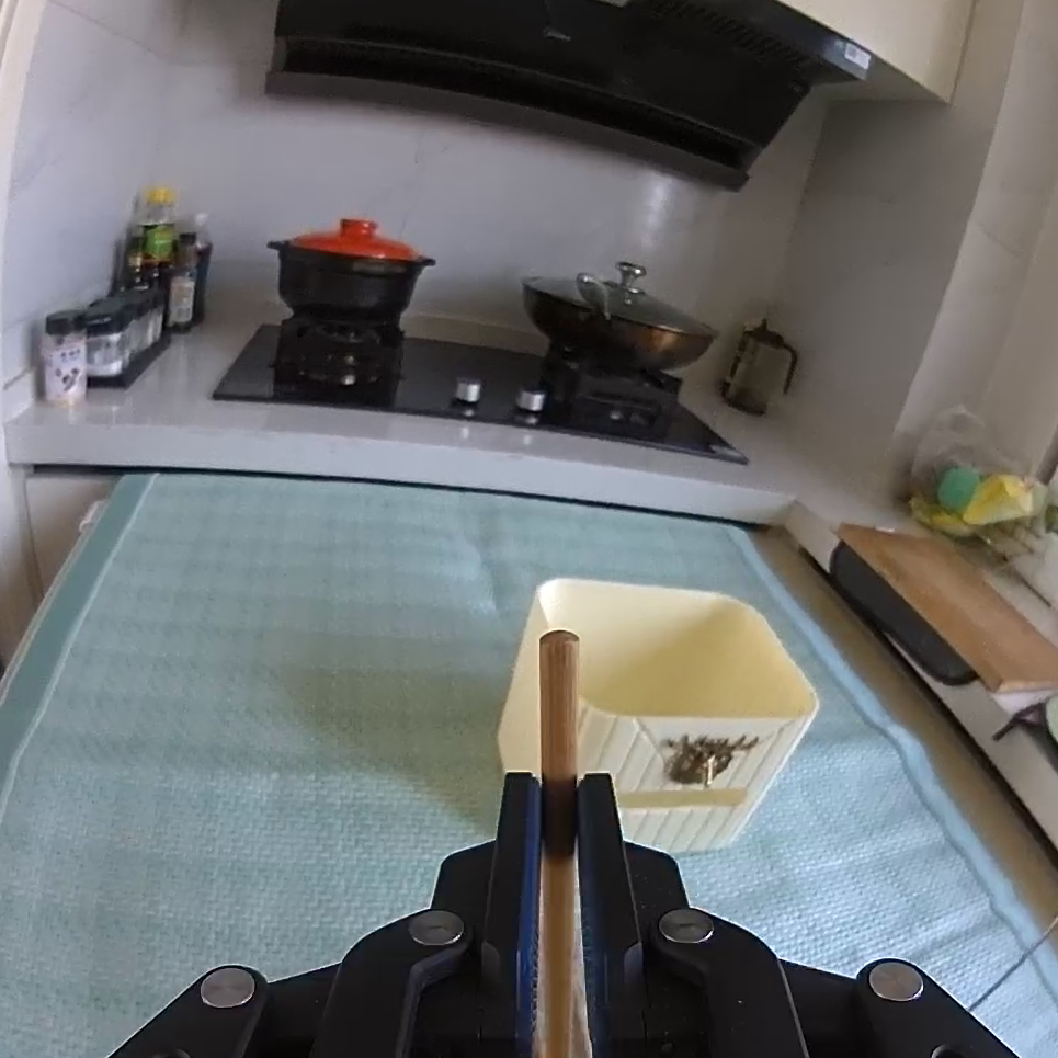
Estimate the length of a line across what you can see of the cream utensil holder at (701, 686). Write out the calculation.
Real span ≈ 17.8 cm
Edge pixels: (521, 631), (780, 769)
Span in pixels = sqrt((780 - 521)^2 + (769 - 631)^2) = 293 px
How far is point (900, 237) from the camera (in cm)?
92.5
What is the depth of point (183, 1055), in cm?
4.8
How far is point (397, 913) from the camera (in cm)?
34.6
